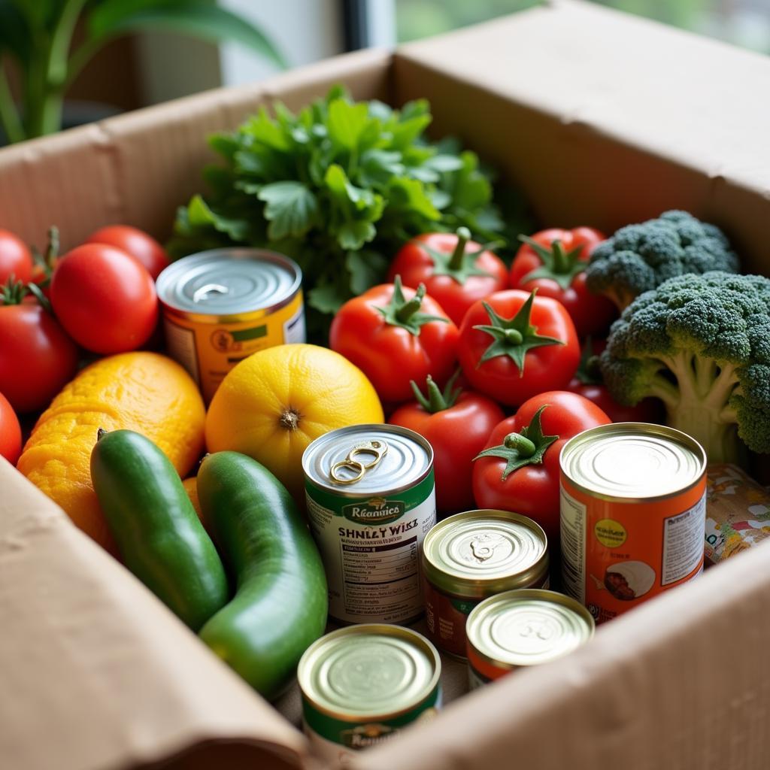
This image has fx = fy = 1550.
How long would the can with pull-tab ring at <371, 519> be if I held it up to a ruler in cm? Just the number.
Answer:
9.7
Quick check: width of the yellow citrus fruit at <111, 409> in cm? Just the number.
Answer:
7.8
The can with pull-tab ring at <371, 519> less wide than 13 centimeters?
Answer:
yes
